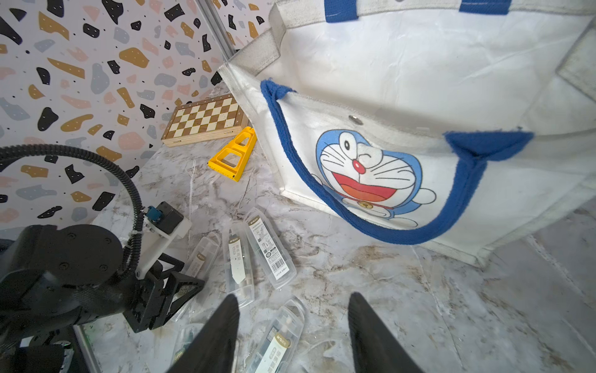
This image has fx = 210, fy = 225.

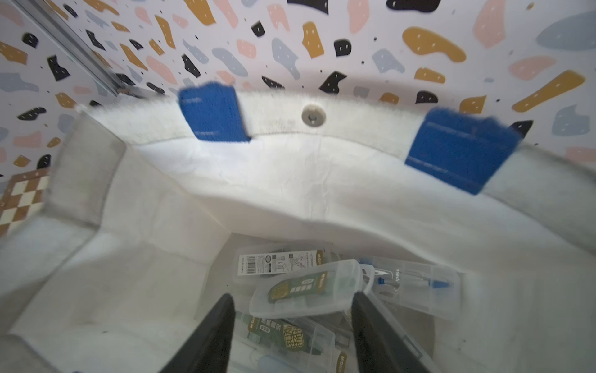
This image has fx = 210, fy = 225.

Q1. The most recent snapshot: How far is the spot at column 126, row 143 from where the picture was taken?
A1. The distance between the camera and the spot at column 126, row 143 comes out to 15.1 centimetres.

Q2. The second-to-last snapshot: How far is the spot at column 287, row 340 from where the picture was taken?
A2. In camera coordinates, the spot at column 287, row 340 has a depth of 28.1 centimetres.

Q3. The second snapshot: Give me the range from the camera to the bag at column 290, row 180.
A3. Seen from the camera, the bag at column 290, row 180 lies at a depth of 18.2 centimetres.

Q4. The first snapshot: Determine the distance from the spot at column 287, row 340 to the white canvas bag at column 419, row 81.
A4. The real-world distance between the spot at column 287, row 340 and the white canvas bag at column 419, row 81 is approximately 36.7 centimetres.

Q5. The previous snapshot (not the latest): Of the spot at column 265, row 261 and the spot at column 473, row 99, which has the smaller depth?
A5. Between the spot at column 473, row 99 and the spot at column 265, row 261, the nearer to the camera turns out to be the spot at column 473, row 99.

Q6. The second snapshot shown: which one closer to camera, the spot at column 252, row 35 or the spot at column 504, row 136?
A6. Weighing the spot at column 252, row 35 against the spot at column 504, row 136 for camera distance, the nearer is the spot at column 504, row 136.

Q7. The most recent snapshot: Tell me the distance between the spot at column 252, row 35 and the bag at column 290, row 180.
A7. The real-world distance between the spot at column 252, row 35 and the bag at column 290, row 180 is approximately 21.9 centimetres.

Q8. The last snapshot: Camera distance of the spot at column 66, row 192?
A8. In camera coordinates, the spot at column 66, row 192 has a depth of 11.6 centimetres.

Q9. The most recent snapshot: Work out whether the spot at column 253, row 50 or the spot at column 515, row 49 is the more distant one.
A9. Between the spot at column 253, row 50 and the spot at column 515, row 49, the greater distance from the camera belongs to the spot at column 253, row 50.

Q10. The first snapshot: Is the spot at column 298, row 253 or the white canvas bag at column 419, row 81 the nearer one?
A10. Out of the spot at column 298, row 253 and the white canvas bag at column 419, row 81, closest to the camera is the white canvas bag at column 419, row 81.

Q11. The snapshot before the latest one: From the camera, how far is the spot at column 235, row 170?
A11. The distance between the camera and the spot at column 235, row 170 comes out to 46.1 centimetres.

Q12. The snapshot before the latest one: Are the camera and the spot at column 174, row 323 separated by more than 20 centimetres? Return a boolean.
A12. True

